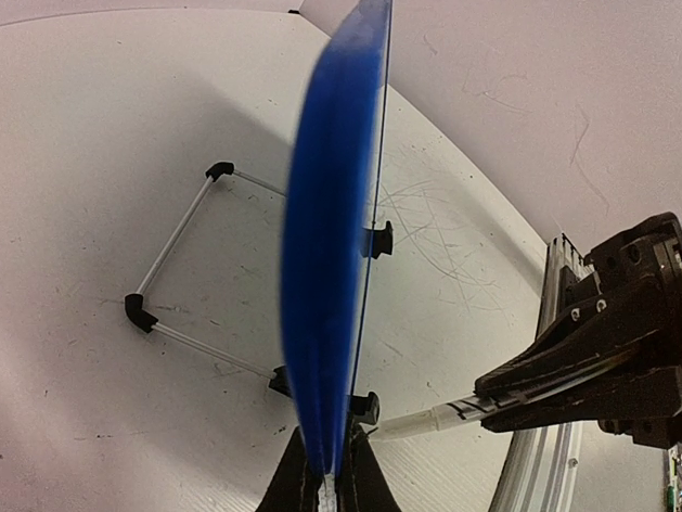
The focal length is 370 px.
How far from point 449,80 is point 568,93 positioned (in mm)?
232

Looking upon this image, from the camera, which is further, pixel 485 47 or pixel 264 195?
pixel 485 47

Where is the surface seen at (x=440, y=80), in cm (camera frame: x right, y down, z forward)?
(19.8, -34.2, 65.2)

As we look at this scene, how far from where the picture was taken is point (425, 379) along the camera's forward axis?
291 mm

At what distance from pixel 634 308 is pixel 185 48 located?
49.9cm

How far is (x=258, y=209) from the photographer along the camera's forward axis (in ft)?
0.984

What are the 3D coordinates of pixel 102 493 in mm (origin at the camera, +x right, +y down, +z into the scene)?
(-119, 121, 132)

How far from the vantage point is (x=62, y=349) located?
0.527 ft

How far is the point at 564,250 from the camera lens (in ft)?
2.013

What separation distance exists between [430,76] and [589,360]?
682 millimetres

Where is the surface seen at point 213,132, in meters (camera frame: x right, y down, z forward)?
(-0.122, -0.117, 0.324)

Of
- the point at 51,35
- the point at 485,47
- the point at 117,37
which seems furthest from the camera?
the point at 485,47

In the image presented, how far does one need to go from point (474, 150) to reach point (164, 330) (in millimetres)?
637

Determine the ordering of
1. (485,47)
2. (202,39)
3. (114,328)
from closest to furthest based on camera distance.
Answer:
(114,328), (202,39), (485,47)

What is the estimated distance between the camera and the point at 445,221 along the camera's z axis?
456 millimetres

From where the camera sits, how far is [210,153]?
0.307 meters

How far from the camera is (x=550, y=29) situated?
0.503m

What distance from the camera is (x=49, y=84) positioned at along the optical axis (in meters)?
0.245

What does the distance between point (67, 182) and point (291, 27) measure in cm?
55.4

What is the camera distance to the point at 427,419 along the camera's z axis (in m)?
0.121

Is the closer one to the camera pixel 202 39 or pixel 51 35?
pixel 51 35

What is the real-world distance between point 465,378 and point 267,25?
622mm

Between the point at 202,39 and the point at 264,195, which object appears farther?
the point at 202,39
